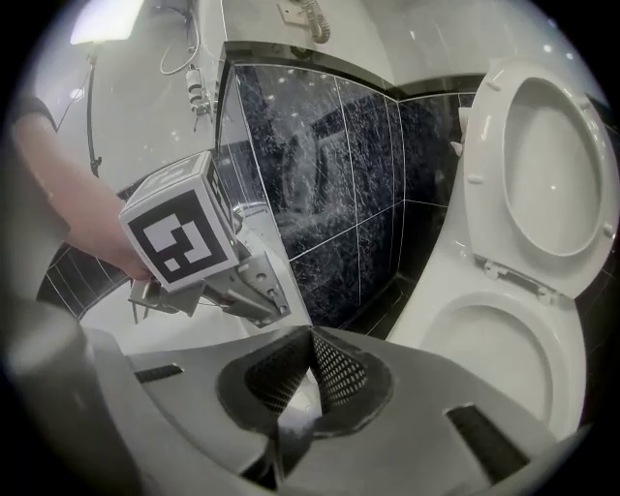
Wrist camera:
The distance between the camera and the point at (329, 266) comes out to 40.0 centimetres.
Checking the point at (441, 244) against the point at (410, 260), the one with less depth is the point at (441, 244).
The range from the camera to the point at (365, 199) is 40.0 centimetres.
The point at (373, 204) is more remote from the camera than the point at (228, 332) by 13.5 centimetres.
The point at (317, 304) is at a depth of 42.2 centimetres.
